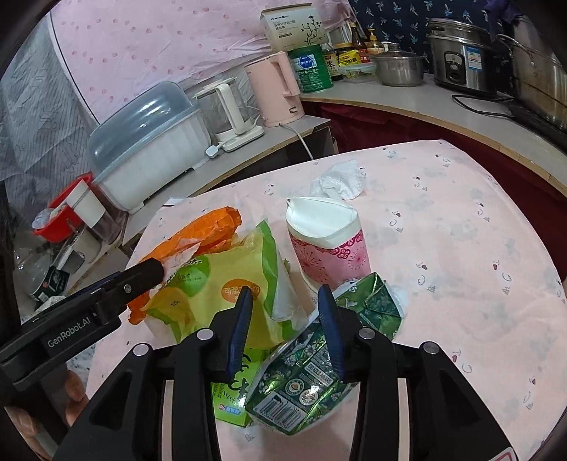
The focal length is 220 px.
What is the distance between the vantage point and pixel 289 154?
1.909 ft

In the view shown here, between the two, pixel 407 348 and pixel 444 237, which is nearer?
pixel 407 348

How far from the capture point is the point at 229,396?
0.132m

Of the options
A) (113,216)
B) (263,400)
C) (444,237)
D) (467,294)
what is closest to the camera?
(263,400)

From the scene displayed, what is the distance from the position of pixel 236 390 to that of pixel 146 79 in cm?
89.0

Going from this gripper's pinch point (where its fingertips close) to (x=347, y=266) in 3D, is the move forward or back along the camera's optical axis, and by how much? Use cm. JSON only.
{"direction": "forward", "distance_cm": 2.2}

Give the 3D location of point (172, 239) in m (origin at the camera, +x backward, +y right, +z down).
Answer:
(-0.161, -0.091, 0.001)

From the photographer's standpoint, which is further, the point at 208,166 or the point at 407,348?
the point at 208,166

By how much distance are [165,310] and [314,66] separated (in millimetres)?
815

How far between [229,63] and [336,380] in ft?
3.114

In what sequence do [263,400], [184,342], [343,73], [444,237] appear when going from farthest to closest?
[343,73], [444,237], [263,400], [184,342]

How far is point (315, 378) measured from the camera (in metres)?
0.115

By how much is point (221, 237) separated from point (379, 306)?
0.121 meters

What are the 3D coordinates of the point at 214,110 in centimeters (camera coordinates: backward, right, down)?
(-58.6, -22.3, -40.6)

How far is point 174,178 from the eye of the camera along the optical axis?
0.633 meters

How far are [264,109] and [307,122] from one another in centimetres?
15.4

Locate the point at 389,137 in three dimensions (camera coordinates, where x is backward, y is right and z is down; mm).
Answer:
(-501, 282, -273)

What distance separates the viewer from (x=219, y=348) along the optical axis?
0.237ft

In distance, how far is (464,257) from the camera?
0.165 meters

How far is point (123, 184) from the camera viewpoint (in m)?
0.498

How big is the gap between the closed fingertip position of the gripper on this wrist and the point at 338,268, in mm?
47

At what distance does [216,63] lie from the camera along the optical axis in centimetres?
60.0

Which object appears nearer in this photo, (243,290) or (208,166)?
(243,290)

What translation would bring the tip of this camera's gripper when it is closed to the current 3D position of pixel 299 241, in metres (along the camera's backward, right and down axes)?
(-0.031, 0.010, -0.034)

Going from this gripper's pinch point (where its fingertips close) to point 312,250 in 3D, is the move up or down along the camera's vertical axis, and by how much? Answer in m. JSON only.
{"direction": "up", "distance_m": 0.027}

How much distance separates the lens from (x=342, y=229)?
137 mm

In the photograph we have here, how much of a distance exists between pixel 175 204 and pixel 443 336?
1.754ft
